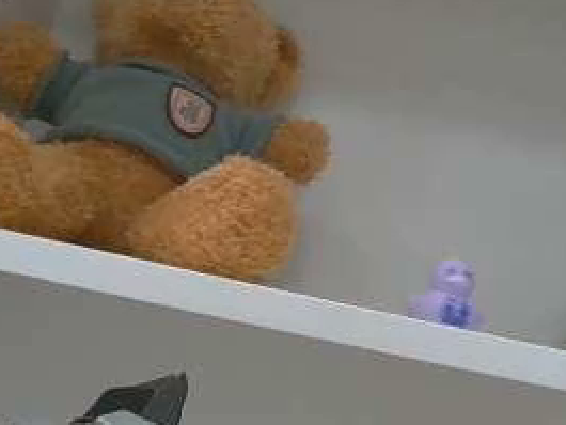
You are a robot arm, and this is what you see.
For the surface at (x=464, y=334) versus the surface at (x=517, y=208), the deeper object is the surface at (x=517, y=208).
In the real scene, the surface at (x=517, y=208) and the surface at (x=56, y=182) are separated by 35 centimeters, point to point.
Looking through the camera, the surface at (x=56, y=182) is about 45 centimeters away.
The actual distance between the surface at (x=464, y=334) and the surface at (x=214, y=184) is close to 15 centimeters.
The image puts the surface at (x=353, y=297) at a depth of 62 centimeters.
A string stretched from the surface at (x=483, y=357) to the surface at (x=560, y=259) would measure 27 centimeters.
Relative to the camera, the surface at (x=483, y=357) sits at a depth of 38 centimeters.
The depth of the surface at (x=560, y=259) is 62 centimeters.
